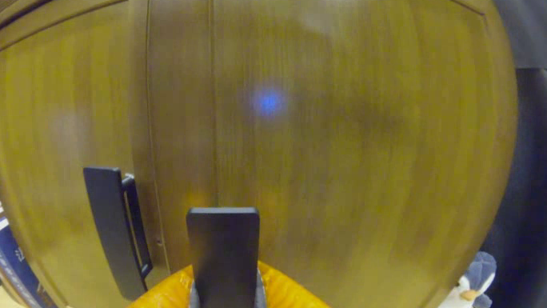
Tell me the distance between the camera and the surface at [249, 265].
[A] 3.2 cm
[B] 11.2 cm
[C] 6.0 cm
[B]
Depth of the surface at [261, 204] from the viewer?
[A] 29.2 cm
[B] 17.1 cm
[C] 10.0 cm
[B]
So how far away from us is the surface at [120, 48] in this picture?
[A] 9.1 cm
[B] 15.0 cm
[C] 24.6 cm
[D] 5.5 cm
[B]
